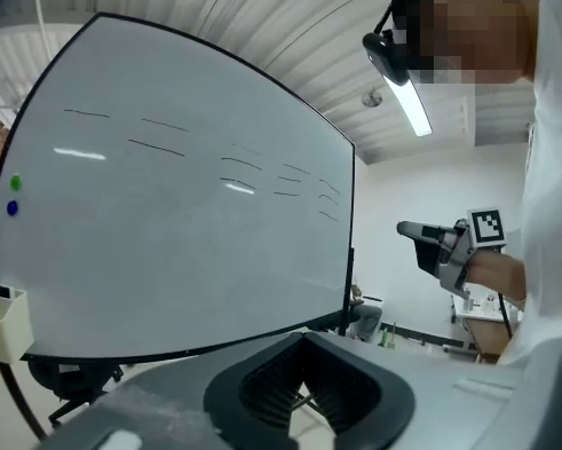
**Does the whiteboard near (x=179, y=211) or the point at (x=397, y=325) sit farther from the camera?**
the point at (x=397, y=325)

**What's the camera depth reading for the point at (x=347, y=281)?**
roughly 76.5 centimetres

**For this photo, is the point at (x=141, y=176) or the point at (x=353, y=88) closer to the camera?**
the point at (x=141, y=176)

